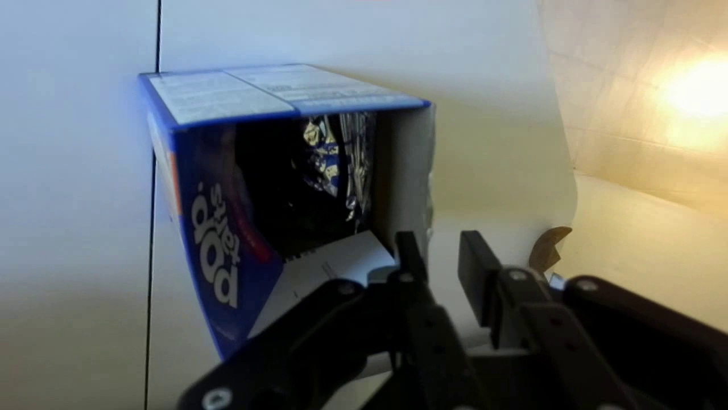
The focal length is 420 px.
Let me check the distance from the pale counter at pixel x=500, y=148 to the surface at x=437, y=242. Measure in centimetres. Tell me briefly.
My estimate is 10.4 centimeters.
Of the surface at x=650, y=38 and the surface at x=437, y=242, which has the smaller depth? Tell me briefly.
The surface at x=437, y=242 is closest.
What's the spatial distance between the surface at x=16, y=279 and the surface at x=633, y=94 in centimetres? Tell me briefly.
Roughly 167.5 centimeters.
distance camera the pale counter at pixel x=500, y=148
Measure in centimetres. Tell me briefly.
Estimated at 38.4 centimeters.
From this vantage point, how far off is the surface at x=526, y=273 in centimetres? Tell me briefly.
Looks like 13.1 centimeters.
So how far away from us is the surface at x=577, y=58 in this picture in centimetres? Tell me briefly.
Around 121.5 centimeters.
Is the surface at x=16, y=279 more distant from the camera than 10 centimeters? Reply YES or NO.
YES
